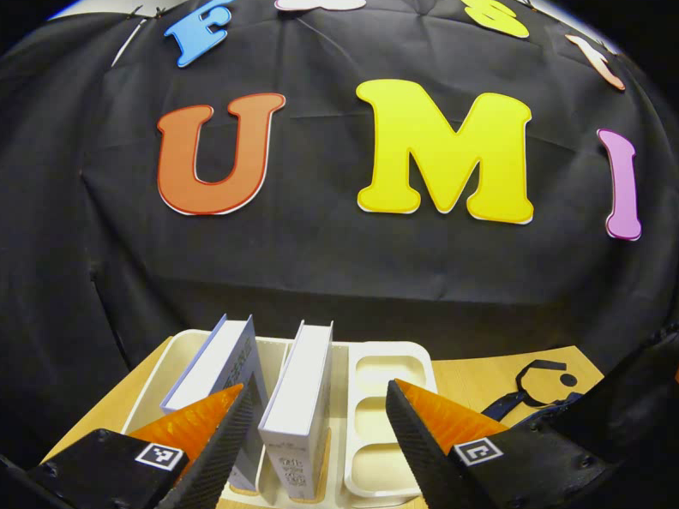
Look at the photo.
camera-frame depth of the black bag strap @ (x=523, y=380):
40.8 centimeters
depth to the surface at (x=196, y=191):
47.0 centimeters
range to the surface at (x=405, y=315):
48.7 centimeters
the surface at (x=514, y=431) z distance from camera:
6.1 centimeters
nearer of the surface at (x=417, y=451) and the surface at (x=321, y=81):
the surface at (x=417, y=451)
